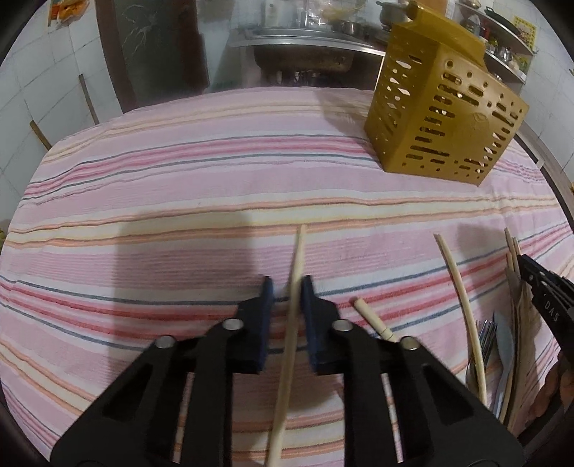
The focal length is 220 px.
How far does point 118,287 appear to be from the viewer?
0.110 meters

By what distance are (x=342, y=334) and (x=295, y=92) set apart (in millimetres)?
274

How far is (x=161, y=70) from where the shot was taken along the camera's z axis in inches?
37.22

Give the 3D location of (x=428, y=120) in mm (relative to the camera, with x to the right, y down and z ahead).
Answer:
(112, -85, 133)

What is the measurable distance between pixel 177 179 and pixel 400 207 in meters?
0.178

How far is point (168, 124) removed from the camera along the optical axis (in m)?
0.202

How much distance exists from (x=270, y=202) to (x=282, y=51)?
0.847m

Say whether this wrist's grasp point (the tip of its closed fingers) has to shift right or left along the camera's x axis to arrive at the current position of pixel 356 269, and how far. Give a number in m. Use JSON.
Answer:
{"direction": "right", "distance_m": 0.043}

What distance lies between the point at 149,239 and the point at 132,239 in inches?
0.60

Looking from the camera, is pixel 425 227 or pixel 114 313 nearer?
pixel 114 313

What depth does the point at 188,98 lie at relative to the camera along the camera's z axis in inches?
9.40

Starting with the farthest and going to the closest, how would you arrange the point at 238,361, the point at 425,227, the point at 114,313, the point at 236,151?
the point at 236,151 → the point at 425,227 → the point at 114,313 → the point at 238,361

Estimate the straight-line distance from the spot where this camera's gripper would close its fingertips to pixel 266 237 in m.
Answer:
0.032

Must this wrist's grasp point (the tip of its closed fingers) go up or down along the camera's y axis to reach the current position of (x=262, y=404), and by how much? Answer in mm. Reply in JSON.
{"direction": "down", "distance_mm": 55}

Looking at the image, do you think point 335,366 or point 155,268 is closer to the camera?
point 335,366

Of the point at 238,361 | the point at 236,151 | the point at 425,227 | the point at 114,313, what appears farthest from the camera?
the point at 236,151

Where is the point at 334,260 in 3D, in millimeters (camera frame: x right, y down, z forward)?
(29, 19, 132)

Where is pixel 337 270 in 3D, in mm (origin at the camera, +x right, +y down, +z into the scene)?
(30, 25, 128)

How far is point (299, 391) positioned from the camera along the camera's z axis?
0.091 m

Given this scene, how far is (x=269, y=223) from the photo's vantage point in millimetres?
143

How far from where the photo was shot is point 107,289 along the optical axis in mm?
108

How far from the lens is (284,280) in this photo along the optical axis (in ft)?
0.405

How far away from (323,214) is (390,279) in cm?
6.2

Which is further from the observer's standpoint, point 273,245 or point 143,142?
point 143,142

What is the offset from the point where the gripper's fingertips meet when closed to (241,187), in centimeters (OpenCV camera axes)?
(-3.3, -6.4, 2.6)

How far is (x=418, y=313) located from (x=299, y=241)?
9.1cm

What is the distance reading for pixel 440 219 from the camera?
15.4 centimetres
